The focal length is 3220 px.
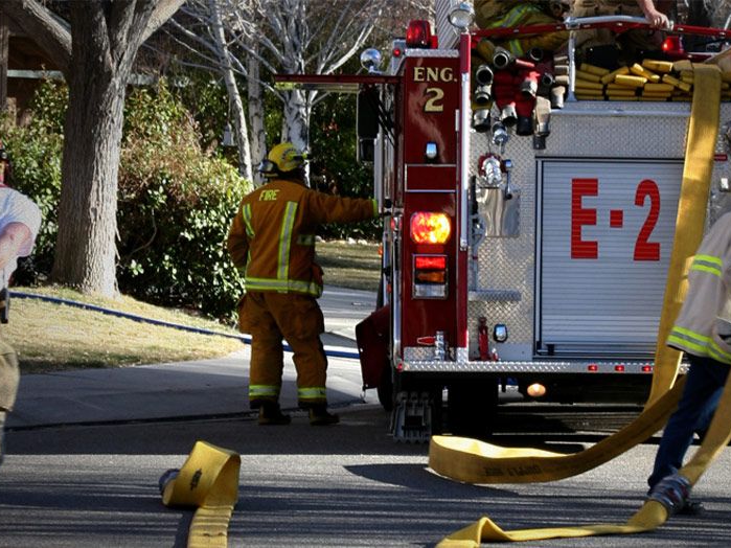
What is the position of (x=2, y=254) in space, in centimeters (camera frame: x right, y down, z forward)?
(-150, -8, 1334)

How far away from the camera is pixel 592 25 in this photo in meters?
19.0

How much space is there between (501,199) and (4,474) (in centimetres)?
366

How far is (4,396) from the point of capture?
43.9 ft

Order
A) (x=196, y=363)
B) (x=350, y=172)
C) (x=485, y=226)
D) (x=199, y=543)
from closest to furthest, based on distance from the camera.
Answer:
(x=199, y=543) < (x=485, y=226) < (x=196, y=363) < (x=350, y=172)

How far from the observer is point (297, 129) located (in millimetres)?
58610

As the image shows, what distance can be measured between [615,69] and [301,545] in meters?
6.50

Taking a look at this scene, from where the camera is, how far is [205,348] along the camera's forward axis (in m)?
29.0

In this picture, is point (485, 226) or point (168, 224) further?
point (168, 224)

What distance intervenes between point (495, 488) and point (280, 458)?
6.54ft

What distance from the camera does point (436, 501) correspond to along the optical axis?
1603 cm

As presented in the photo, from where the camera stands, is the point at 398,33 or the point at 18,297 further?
the point at 398,33

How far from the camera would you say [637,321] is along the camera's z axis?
19140 mm

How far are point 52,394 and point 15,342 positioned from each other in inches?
154

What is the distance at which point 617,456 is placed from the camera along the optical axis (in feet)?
58.7

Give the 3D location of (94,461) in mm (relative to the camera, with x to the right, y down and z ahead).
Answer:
(-1518, 1052, 18048)

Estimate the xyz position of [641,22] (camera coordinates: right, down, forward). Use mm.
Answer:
(1631, -1486, 18999)

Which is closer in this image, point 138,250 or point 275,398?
point 275,398

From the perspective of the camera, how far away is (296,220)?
2155cm

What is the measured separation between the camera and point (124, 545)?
13.6 meters

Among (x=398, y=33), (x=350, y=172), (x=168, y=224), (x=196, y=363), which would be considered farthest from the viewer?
(x=350, y=172)

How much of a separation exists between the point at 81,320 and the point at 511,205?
10901mm

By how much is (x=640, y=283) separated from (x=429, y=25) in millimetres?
2073
